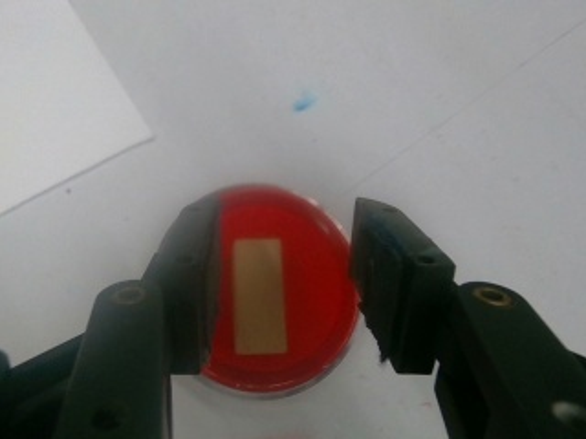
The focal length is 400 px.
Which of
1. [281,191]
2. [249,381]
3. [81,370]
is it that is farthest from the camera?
[281,191]

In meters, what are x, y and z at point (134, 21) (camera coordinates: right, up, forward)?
(-0.076, 0.096, 0.184)

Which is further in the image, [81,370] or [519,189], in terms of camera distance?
[519,189]

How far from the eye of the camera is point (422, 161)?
0.634 ft

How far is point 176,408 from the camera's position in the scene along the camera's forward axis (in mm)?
141

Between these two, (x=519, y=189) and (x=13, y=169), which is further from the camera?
(x=519, y=189)

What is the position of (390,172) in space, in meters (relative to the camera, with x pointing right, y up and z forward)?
(0.045, 0.022, 0.188)

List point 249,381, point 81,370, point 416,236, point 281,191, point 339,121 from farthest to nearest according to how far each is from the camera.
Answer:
point 339,121, point 281,191, point 249,381, point 416,236, point 81,370

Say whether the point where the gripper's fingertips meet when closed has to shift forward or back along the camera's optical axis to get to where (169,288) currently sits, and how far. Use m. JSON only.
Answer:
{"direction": "back", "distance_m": 0.040}

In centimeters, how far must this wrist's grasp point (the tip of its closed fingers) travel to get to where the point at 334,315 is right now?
4.9

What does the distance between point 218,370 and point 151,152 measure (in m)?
0.094

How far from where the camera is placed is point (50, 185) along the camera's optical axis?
154mm

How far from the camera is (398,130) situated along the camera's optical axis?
196 mm

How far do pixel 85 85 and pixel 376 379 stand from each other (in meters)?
0.176

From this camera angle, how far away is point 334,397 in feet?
0.507

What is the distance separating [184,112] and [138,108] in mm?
20

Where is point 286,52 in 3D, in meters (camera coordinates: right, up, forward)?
(-0.003, 0.082, 0.196)

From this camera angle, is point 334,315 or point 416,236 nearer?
point 416,236

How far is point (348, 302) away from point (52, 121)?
5.68 inches

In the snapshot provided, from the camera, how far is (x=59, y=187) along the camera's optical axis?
0.506 feet

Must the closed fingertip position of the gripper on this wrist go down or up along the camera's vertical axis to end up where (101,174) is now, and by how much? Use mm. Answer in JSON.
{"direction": "up", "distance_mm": 25}

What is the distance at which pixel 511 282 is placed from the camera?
7.28 inches

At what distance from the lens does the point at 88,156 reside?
0.160 meters

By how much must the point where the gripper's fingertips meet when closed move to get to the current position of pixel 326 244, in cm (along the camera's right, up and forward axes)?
(1.5, -0.3, 4.5)

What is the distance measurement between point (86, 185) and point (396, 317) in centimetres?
13.4

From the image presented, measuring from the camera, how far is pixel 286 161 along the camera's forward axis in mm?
179

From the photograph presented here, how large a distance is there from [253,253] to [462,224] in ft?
0.358
